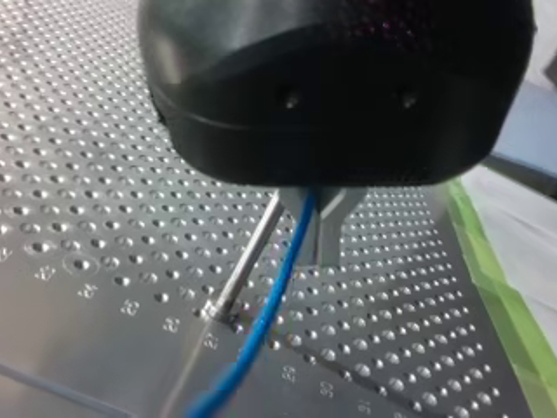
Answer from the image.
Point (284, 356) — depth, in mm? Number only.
257

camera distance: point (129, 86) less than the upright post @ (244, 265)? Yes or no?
No.

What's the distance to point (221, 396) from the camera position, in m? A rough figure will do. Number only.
0.22

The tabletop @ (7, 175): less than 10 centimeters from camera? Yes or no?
No.

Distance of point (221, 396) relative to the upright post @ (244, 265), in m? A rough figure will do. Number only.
0.06

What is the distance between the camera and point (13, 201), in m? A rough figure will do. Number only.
0.27

